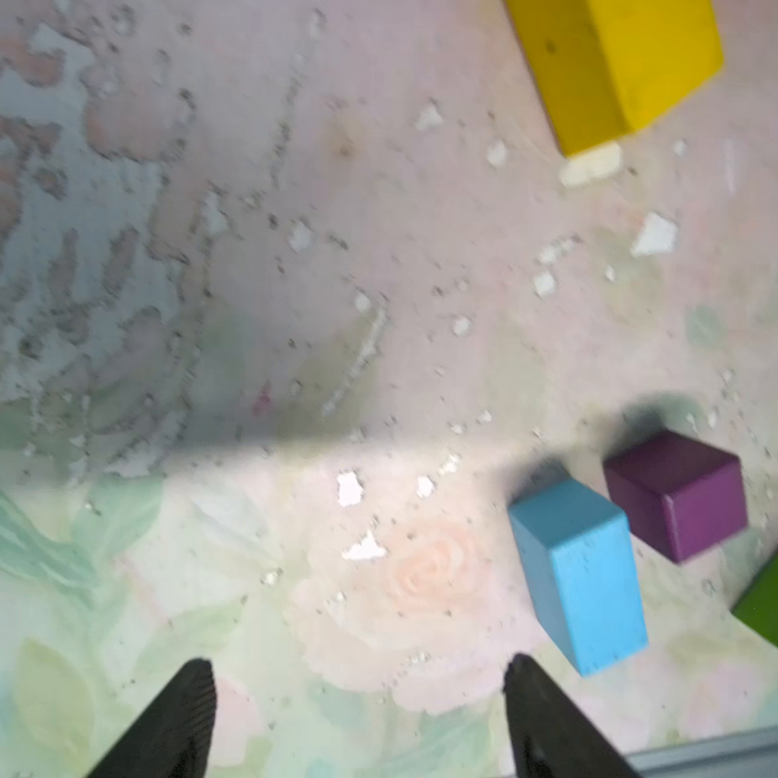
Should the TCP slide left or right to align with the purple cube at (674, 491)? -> right
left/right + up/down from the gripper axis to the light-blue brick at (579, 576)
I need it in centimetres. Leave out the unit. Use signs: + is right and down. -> [+7.2, +2.4]
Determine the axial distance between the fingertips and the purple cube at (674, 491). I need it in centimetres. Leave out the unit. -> 5.5
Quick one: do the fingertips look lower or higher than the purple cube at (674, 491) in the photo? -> lower
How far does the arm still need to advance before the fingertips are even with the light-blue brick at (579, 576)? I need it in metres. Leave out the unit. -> 0.043
